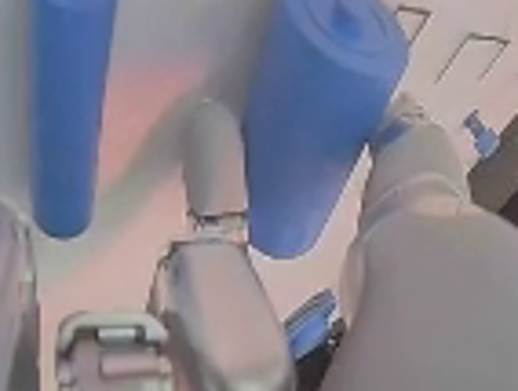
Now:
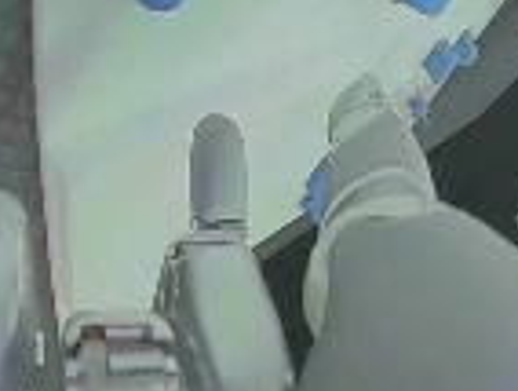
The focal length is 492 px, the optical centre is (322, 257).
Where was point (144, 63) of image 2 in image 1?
[56, 274]
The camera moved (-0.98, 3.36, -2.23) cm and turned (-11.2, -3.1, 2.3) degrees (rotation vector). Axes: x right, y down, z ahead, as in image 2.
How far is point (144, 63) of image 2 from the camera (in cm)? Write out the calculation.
In image 1: (56, 274)
Lens distortion: too large to triangulate
Depth ~ 15.6 cm
